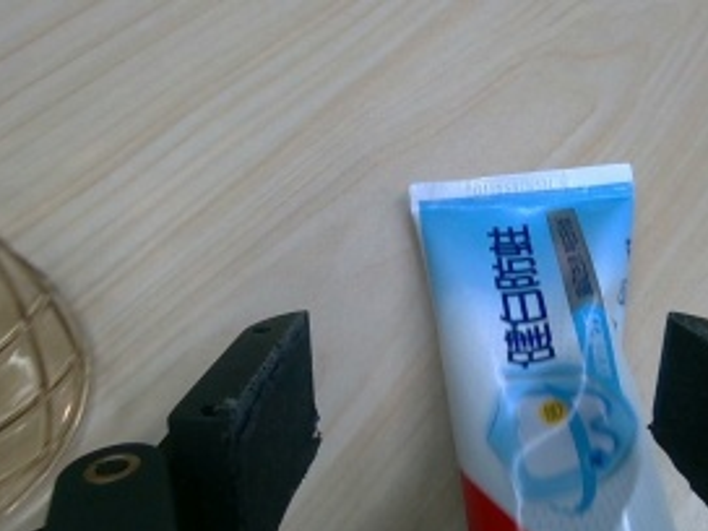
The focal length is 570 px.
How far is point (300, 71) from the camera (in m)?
0.172
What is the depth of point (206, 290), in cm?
14.5
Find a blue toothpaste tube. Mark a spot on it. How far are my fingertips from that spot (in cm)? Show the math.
Where the fingertips would meet: at (485, 350), depth ≈ 11.4 cm
Blue toothpaste tube: at (527, 232), depth ≈ 14.1 cm
Ahead = object depth − fingertip depth = 14.1 − 11.4 = 2.7 cm
Right of the fingertips ≈ 1.3 cm
Down from the fingertips ≈ -2.7 cm
Total distance = √(ahead² + right² + down²) = √(2.7² + 1.3² + (-2.7)²) = 4.0 cm
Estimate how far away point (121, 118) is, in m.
0.161
